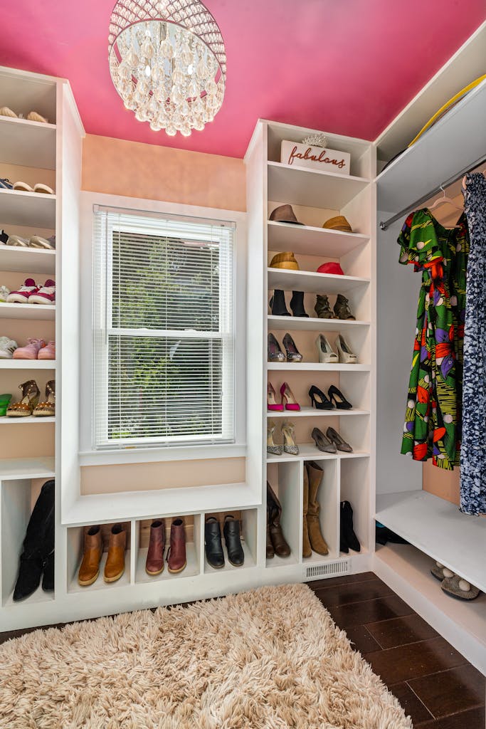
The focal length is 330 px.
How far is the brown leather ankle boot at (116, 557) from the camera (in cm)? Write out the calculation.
Edges: (120, 523), (112, 582)
Physical span across the line of sight ≈ 30.6 cm
Apparent span = √((120 - 112)² + (582 - 523)²) = 60 px
Distance from the camera = focal length × physical span / apparent span = 330 × 30.6 / 60 = 168.3 cm
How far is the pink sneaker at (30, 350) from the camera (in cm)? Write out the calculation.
Edges: (12, 357), (45, 342)
Physical span across the line of sight ≈ 17.0 cm
Apparent span = √((45 - 12)² + (357 - 342)²) = 36 px
Distance from the camera = focal length × physical span / apparent span = 330 × 17.0 / 36 = 155.8 cm
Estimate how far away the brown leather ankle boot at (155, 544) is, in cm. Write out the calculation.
Edges: (157, 519), (154, 576)
Physical span across the line of sight ≈ 29.8 cm
Apparent span = √((157 - 154)² + (576 - 519)²) = 57 px
Distance from the camera = focal length × physical span / apparent span = 330 × 29.8 / 57 = 172.5 cm
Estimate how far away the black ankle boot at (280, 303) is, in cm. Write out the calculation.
Edges: (275, 289), (283, 316)
Physical span across the line of sight ≈ 16.4 cm
Apparent span = √((283 - 275)² + (316 - 289)²) = 28 px
Distance from the camera = focal length × physical span / apparent span = 330 × 16.4 / 28 = 193.3 cm
